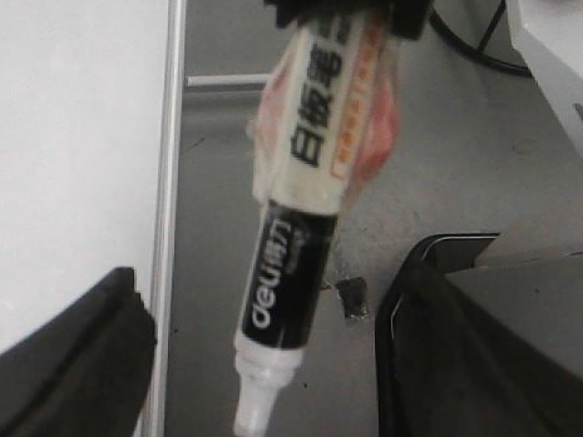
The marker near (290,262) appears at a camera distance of 12 cm.
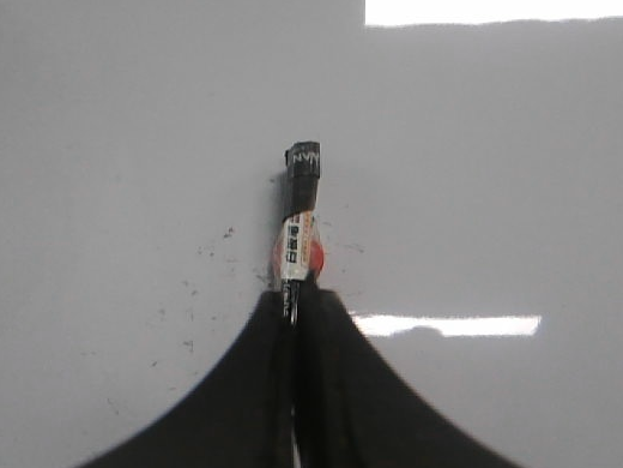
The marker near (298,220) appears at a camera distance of 33 cm.
